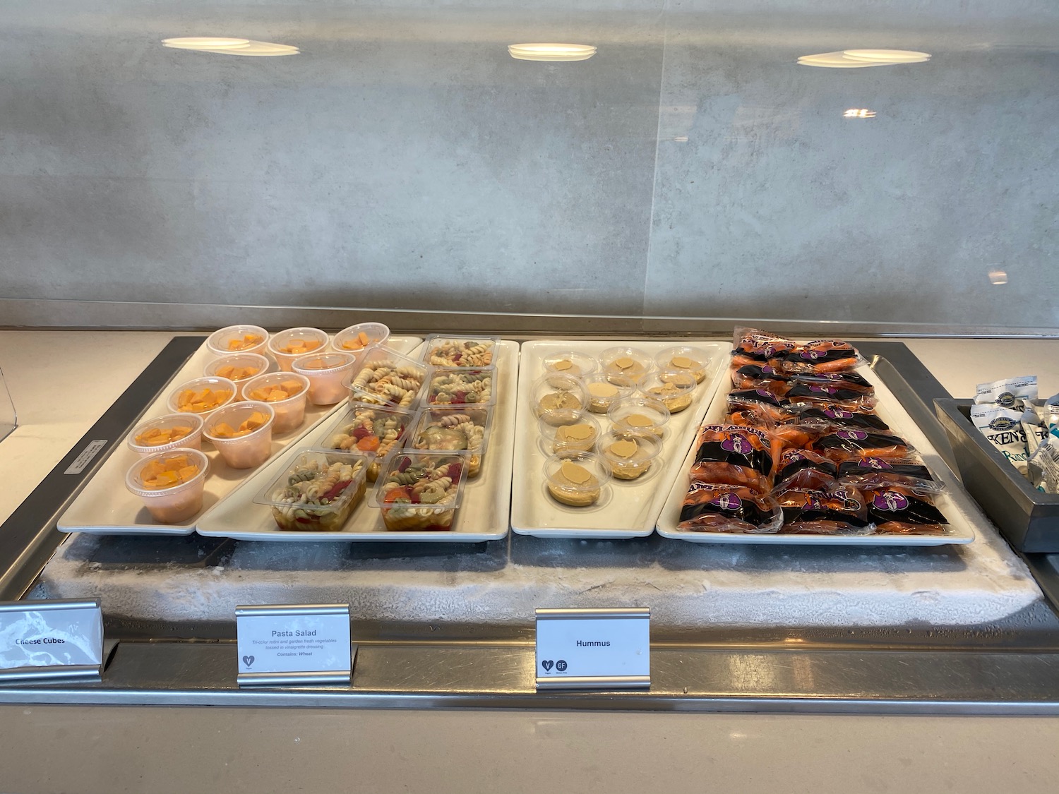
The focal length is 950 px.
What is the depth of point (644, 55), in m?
1.070
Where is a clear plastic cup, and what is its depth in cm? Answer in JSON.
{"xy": [174, 492], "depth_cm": 83.3}
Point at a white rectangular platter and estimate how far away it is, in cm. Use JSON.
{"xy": [222, 480], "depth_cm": 91.6}
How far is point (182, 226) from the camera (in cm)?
117.7
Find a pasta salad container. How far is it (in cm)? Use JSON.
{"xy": [317, 490], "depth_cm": 83.3}
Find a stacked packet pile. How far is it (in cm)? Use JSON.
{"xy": [805, 451], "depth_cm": 90.8}
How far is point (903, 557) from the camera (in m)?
0.827
